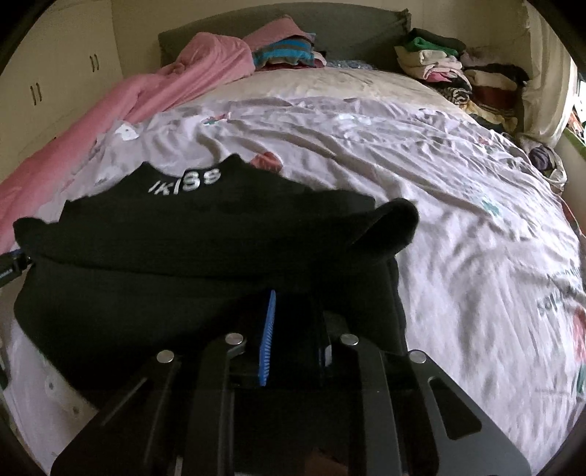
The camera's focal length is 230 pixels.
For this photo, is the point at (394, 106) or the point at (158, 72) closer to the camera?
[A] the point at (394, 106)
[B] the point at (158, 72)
[A] the point at (394, 106)
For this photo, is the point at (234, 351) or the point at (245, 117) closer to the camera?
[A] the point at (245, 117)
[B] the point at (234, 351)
[B] the point at (234, 351)
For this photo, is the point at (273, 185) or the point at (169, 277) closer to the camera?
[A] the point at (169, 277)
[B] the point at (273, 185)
[A] the point at (169, 277)
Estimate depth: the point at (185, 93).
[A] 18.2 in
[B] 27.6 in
[B] 27.6 in
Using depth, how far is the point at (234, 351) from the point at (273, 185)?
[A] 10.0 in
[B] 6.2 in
[B] 6.2 in
